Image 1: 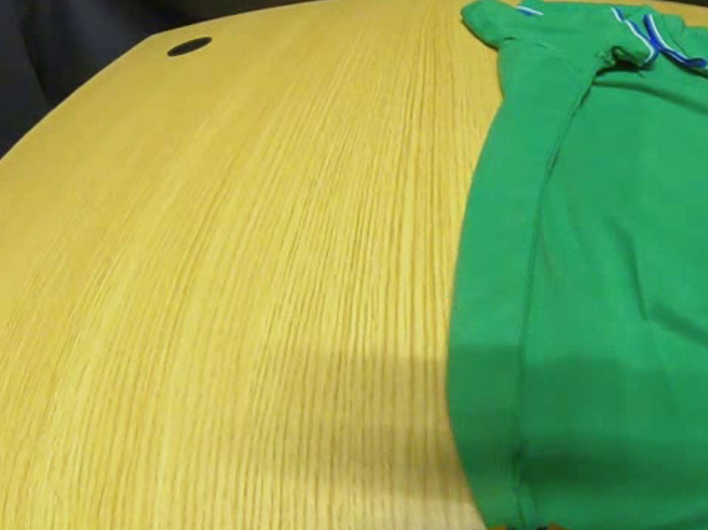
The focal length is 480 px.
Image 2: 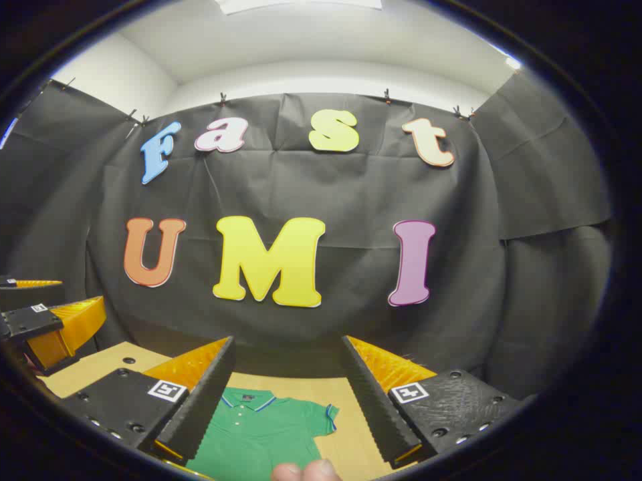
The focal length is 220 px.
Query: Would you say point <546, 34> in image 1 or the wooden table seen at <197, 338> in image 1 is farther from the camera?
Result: point <546, 34> in image 1
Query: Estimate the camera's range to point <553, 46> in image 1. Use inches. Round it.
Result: 12 inches
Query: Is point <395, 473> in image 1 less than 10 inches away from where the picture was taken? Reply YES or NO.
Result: YES
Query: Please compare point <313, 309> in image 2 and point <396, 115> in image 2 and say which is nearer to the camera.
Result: point <313, 309> in image 2
